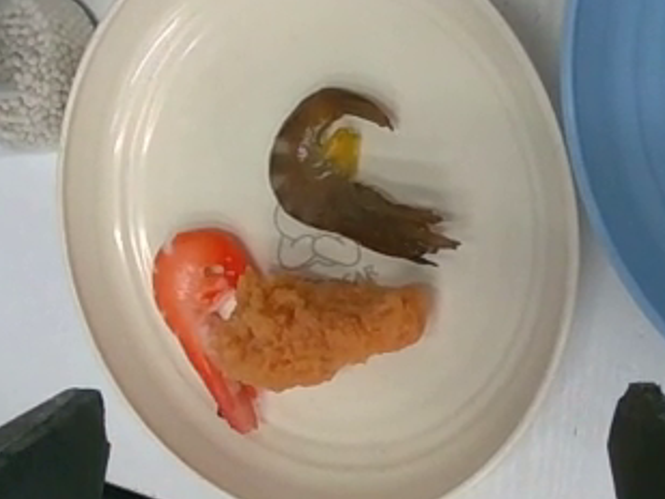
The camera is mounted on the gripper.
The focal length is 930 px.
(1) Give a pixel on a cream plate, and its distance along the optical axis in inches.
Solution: (164,5), 12.6 in
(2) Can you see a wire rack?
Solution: No
